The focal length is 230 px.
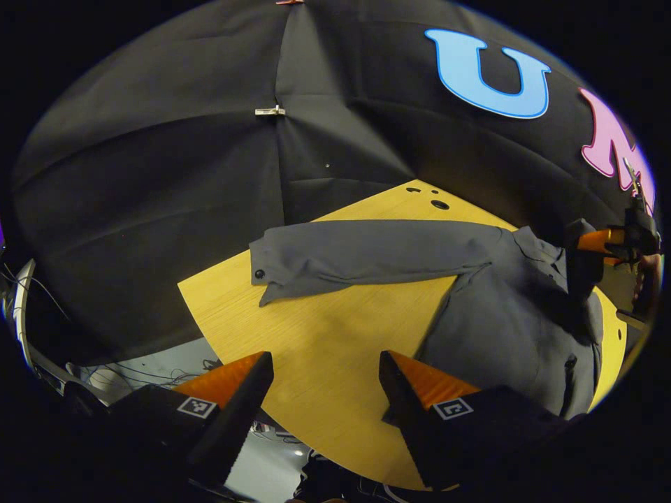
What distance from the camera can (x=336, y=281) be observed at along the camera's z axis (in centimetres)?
30.7

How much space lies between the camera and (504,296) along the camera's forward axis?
289mm

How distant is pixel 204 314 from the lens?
0.247 m

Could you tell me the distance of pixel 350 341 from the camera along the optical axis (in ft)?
0.772

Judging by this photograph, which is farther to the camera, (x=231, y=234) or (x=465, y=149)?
(x=231, y=234)

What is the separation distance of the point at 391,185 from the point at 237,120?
58.1 cm

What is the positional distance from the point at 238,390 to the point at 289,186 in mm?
752

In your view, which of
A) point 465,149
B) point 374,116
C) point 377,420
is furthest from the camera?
point 374,116

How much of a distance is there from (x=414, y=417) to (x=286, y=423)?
0.517ft

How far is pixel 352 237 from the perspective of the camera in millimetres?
378

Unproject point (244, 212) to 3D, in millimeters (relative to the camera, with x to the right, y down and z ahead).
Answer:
(-321, -158, 735)

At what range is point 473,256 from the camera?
359 mm

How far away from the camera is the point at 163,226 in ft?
1.884

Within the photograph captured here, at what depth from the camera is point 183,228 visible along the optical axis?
0.625 m

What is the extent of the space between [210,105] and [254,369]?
29.01 inches

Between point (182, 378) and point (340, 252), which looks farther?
point (182, 378)

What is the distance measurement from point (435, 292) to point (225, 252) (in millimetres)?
735

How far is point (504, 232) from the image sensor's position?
1.438 ft

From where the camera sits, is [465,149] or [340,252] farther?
[465,149]

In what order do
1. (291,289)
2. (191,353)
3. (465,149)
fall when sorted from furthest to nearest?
(191,353)
(465,149)
(291,289)

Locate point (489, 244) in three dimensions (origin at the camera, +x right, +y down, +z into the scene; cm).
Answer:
(33.0, -2.0, 39.8)

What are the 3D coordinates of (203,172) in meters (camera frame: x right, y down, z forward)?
(-0.411, -0.283, 0.573)

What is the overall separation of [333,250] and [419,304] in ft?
0.516
